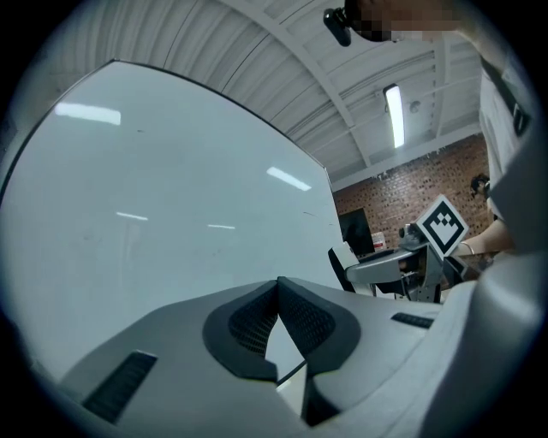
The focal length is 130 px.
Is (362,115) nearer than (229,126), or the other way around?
(229,126)

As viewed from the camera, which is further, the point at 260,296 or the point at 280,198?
the point at 280,198

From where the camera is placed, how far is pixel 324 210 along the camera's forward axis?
58.5cm

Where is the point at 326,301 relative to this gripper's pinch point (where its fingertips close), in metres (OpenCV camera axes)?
(0.023, -0.004, -0.043)

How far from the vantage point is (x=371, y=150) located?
184.4 centimetres

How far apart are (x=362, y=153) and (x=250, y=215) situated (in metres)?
2.527

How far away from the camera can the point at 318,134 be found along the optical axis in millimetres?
1628

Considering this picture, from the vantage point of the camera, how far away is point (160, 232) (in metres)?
0.158

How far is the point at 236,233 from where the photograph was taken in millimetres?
252

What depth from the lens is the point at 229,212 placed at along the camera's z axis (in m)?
0.254

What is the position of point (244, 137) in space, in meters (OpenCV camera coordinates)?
(-0.092, -0.247, 0.346)

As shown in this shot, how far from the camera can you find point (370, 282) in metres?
0.144

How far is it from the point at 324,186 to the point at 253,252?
586mm

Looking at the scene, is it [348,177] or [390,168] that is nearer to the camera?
[390,168]

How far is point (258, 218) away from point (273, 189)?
0.116m

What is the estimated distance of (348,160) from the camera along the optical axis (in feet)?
7.065

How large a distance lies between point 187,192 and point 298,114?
1.733 meters

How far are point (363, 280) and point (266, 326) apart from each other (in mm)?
145

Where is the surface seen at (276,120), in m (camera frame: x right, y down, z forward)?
(0.013, -1.239, 1.385)

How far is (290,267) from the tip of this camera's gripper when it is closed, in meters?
0.236

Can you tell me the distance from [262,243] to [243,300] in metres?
0.219

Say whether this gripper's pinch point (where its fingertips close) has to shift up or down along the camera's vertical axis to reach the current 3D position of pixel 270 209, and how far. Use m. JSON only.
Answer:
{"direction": "up", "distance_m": 0.079}

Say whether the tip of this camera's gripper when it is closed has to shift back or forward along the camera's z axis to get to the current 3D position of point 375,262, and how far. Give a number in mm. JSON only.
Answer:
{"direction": "forward", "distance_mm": 33}

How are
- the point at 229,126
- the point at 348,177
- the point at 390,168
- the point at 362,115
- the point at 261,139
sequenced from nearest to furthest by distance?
the point at 229,126 < the point at 261,139 < the point at 362,115 < the point at 390,168 < the point at 348,177

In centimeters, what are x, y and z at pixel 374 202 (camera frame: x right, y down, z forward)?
(188.2, -31.5, 208.4)

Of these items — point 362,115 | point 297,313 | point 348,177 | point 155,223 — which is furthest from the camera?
point 348,177

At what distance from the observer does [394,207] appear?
1.826 metres
